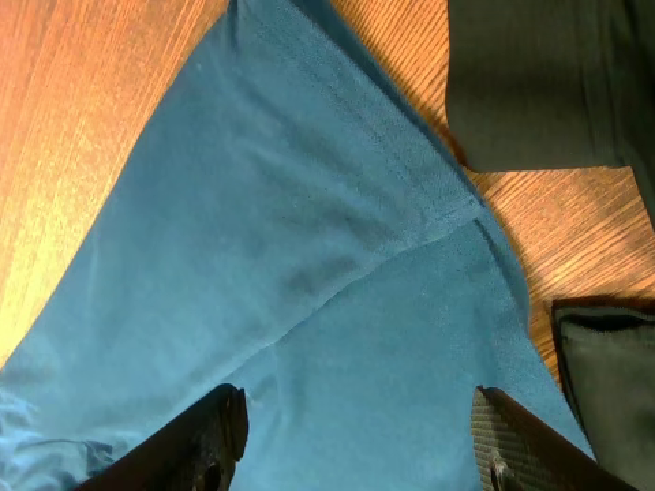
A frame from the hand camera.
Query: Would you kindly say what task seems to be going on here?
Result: The gripper seems to be handling or folding cloth items on a wooden surface.
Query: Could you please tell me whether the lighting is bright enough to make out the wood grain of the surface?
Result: Yes, the lighting is bright enough for the wood grain to show clearly.
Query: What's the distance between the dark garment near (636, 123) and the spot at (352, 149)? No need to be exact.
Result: 5 in
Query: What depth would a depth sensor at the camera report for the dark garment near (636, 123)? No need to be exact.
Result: 6 in
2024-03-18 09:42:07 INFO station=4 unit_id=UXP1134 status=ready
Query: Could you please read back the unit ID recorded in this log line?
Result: The unit ID recorded in the log line is UXP1134.
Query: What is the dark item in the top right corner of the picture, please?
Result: A piece of dark fabric
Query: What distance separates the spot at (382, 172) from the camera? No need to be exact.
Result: 9 in
